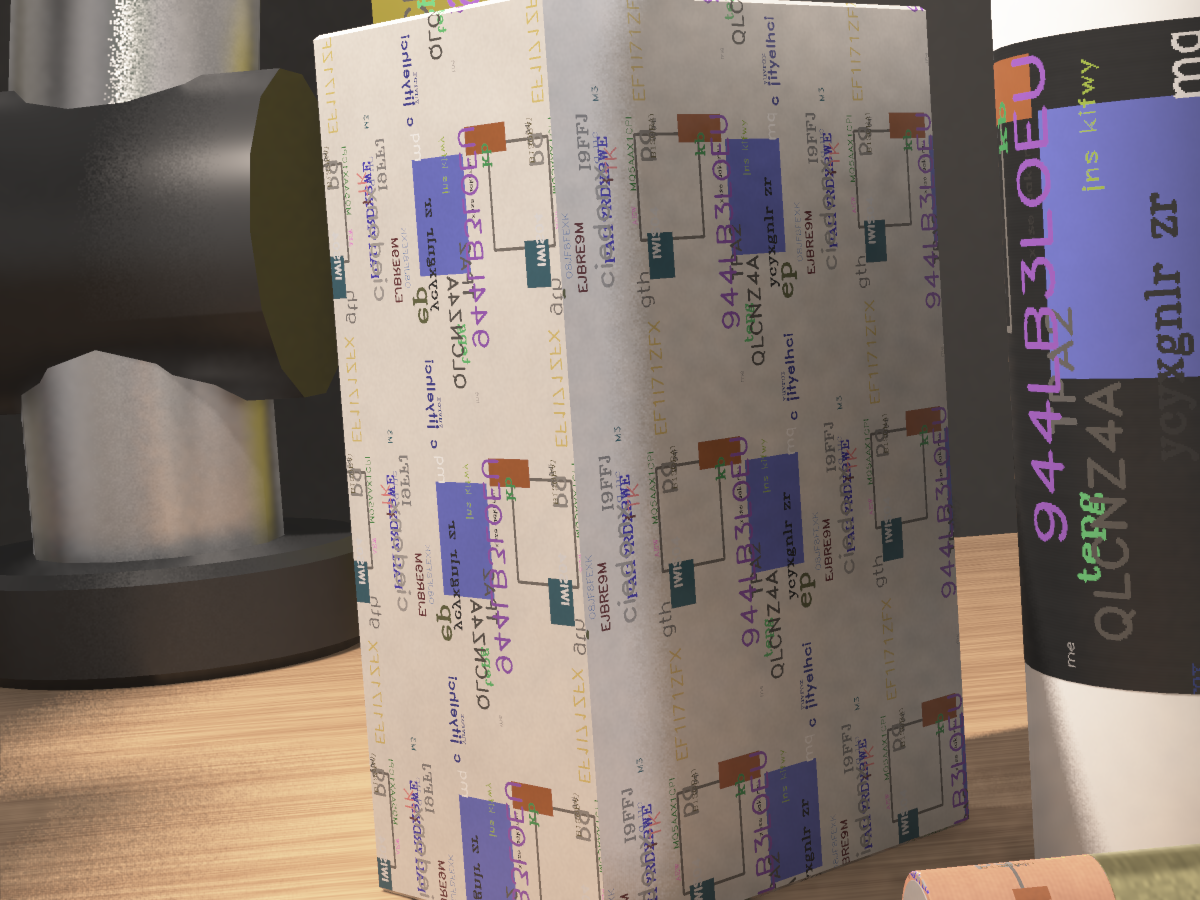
[request] In this picture, how far from the camera is the box seen at 644,443? A rough figure will do.
[reply] 38 cm
[request] distance camera point 352,1
A rough figure will do.
[reply] 110 cm
[request] Which one is deeper in the image, point 252,626 or point 886,614?
[reply] Point 252,626
[request] Determine the distance from the box seen at 644,443 to point 352,1. A rough figure will do.
[reply] 77 cm
[request] In the actual world, point 886,614 is how far from point 360,423? A rough figure will do.
[reply] 11 cm
[request] How far off is point 939,177 from whoever took this picture? A rough figure will do.
[reply] 113 cm
